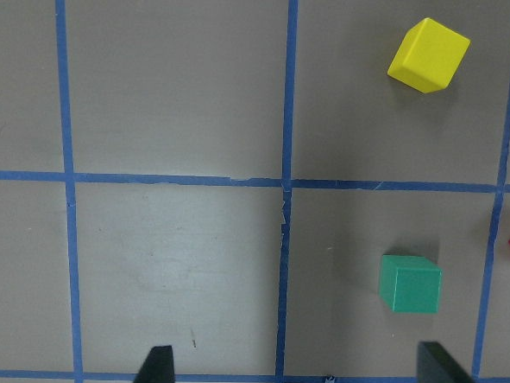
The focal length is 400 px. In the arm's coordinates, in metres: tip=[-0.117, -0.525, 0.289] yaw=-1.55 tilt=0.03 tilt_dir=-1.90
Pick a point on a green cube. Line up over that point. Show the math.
Green cube: pixel (409, 278)
Where the gripper would land: (266, 227)
Gap right in the image ≈ 0.145 m
Gap up in the image ≈ -0.048 m
Image right, in the arm's axes = (cos(yaw), sin(yaw)) = (cos(-1.55), sin(-1.55)) = (0.021, -1.000)
Image up, in the arm's axes = (-sin(yaw), cos(yaw)) = (1.000, 0.021)
Move = gap right × image right + gap up × image up = 0.145 × (0.021, -1.000) + (-0.048) × (1.000, 0.021) = (-0.045, -0.146) m
Goal = tip + move = (-0.117, -0.525) + (-0.045, -0.146) = (-0.162, -0.671) m
Length of the move = √((-0.045)² + (-0.146)²) = 0.153 m
Lined up before the move (within 0.02 m)? 0.153 ≥ 0.02, so no
